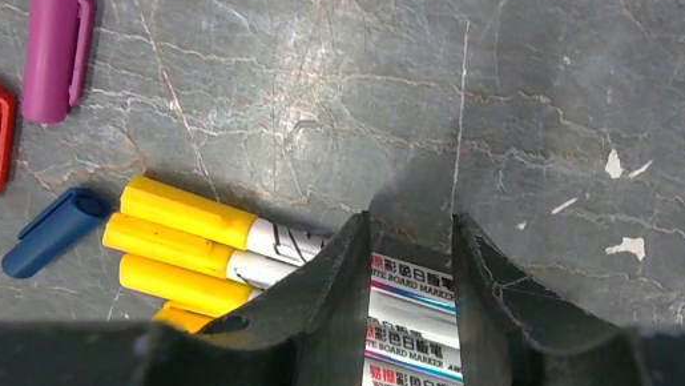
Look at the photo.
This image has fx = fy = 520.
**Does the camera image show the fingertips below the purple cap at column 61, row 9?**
Yes.

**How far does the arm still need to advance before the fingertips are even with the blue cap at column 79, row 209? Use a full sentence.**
Along the tool axis, the blue cap at column 79, row 209 sits beyond the tool tip by 0.9 cm.

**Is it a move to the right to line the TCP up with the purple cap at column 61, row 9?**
No

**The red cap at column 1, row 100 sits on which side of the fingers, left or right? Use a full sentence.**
In the photo, the red cap at column 1, row 100 is found to the left of the gripper.

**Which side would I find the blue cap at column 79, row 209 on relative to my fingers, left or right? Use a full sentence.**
In this image, the blue cap at column 79, row 209 sits on the gripper's left.

